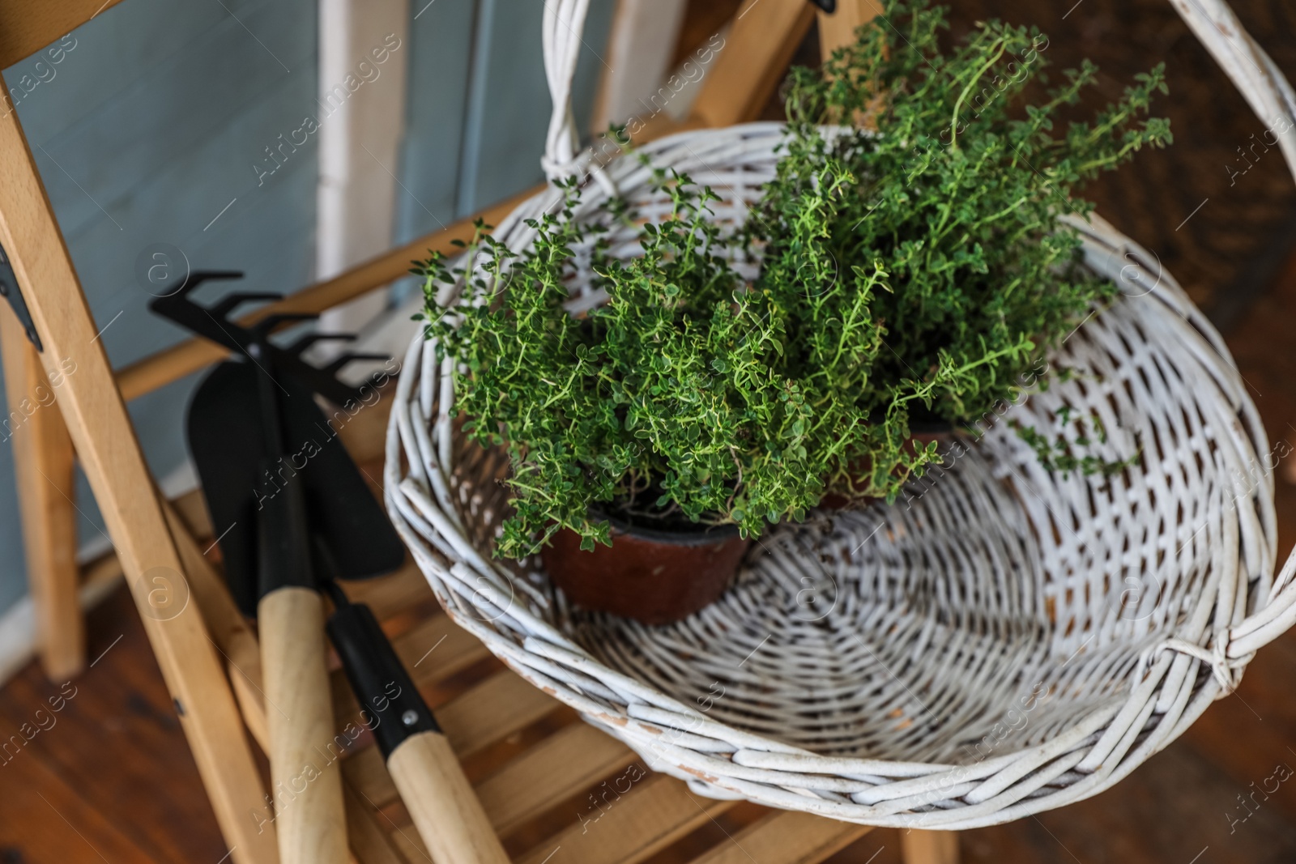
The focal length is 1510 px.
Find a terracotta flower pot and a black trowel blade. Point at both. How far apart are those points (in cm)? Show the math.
Terracotta flower pot: pixel (647, 570), depth ~ 73.9 cm
Black trowel blade: pixel (253, 486), depth ~ 81.2 cm
Gap in the image plane ~ 21.6 cm
Depth gap = 81.2 - 73.9 = 7.3 cm
Distance = sqrt(gap in the image plane**2 + depth gap**2) = sqrt(21.6**2 + 7.3**2) = 22.8 cm
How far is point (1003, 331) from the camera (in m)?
0.73
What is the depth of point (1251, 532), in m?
0.71
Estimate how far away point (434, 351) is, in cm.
73.2
